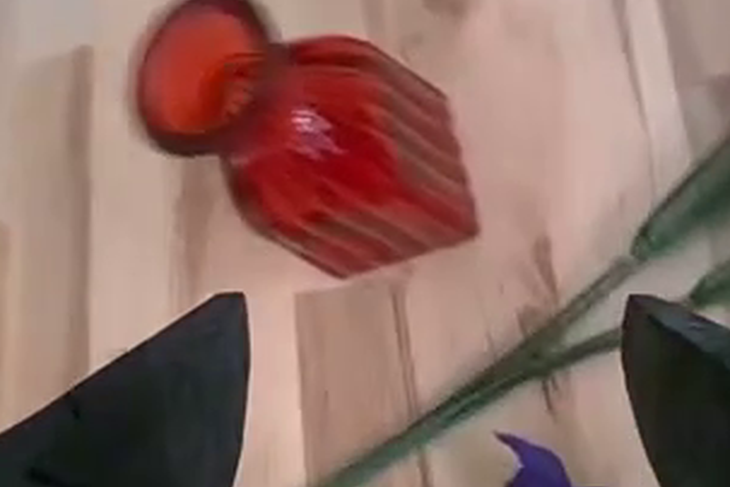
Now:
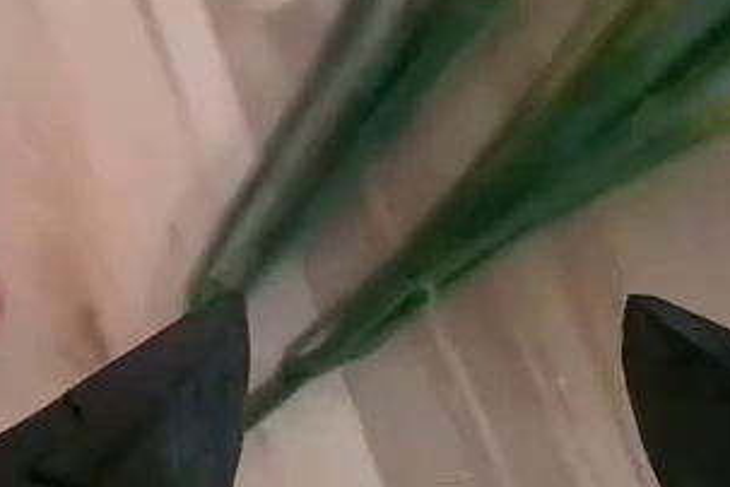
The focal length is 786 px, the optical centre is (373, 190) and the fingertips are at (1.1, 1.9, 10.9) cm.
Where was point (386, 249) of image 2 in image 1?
out of view
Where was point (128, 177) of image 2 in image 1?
[594, 163]
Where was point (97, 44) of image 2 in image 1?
[591, 81]
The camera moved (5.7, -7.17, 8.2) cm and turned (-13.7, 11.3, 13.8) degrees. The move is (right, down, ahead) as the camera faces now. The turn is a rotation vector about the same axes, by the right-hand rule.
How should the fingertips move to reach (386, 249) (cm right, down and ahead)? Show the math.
Match in image 1: out of view, so can't triangulate
Estimated depth ≈ 14.1 cm
Right of the camera = (x - centre x) · depth / focal length = (386 - 373) · 14.1 / 786 = 0.2 cm
Down from the camera = (y - centre y) · depth / focal length = (249 - 190) · 14.1 / 786 = 1.1 cm
Offset = (right, down, depth) - fingertips = (0.2, 1.1, 14.1) - (1.1, 1.9, 10.9) = (-0.9, -0.8, 3.2) cm
Between the fingers? no
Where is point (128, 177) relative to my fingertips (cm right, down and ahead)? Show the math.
Match in image 1: (594, 163)
Lens distortion: small
With the camera's turn undone = (594, 163) rotated by (13.7, -11.3, -13.8) degrees = (405, -60)
Shift in x = 405 - 128 = 277 px
Pixels from centre = 405 - 373 = 32 px
Depth = (focal length · move right - pixels from centre · move ahead) / shift = (786 · 5.7 - 32 · 8.2) / 277 = (4480.2 - 262.4) / 277 = 4217.8 / 277 = 15.2 cm
Right of the camera = (x - centre x) · depth / focal length = (128 - 373) · 15.2 / 786 = -4.7 cm
Down from the camera = (y - centre y) · depth / focal length = (177 - 190) · 15.2 / 786 = -0.3 cm
Offset = (right, down, depth) - fingertips = (-4.7, -0.3, 15.2) - (1.1, 1.9, 10.9) = (-5.8, -2.2, 4.3) cm
Between the fingers? no
